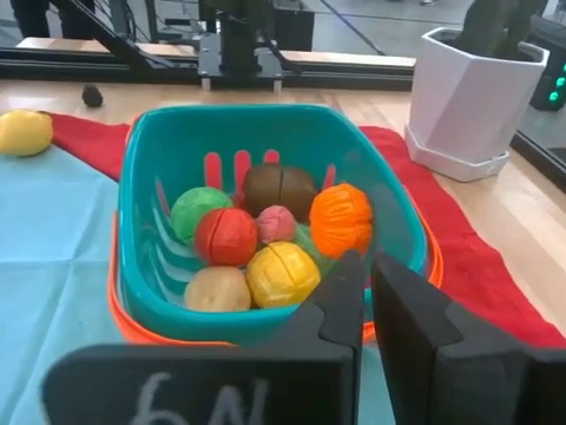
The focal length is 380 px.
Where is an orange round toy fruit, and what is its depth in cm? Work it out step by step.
Pixel: (226, 228)
Endpoints: (193, 237), (257, 237)
Apparent size = 257 - 193 = 64 px
Physical size ≈ 4.2 cm
Distance = focal length × physical size / apparent size = 380 × 4.2 / 64 = 24.9 cm
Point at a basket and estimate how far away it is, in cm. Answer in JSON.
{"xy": [197, 145], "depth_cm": 32.9}
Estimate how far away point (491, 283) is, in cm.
32.2
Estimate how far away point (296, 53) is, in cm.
73.1
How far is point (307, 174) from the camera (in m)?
0.35
